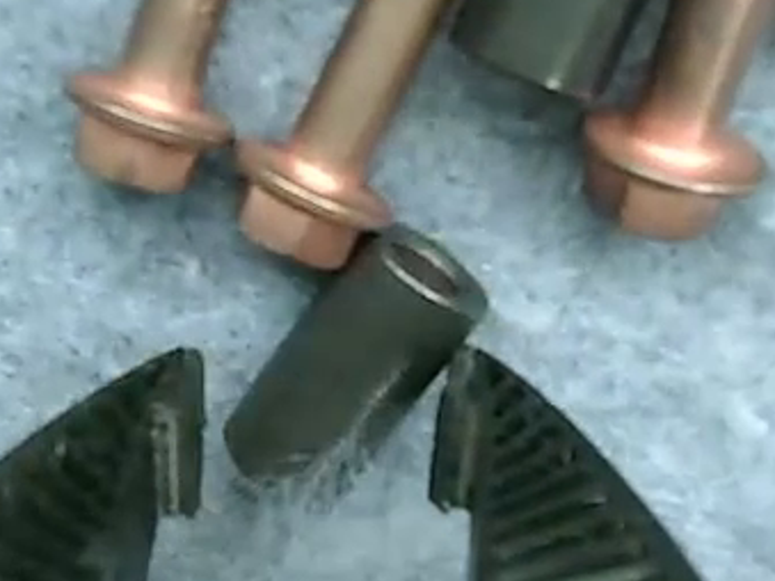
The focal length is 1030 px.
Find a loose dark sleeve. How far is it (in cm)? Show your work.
Position in the image: (355, 353)
Opposite edges: (251, 478), (447, 252)
Size in pixels = √((447 - 251)² + (478 - 252)²) = 299 px
Real size ≈ 3.5 cm
Depth = focal length · real size / size in pixels = 1030 · 3.5 / 299 = 12.1 cm
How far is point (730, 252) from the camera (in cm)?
12.4
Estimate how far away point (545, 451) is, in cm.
10.6
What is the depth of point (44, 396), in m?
0.142
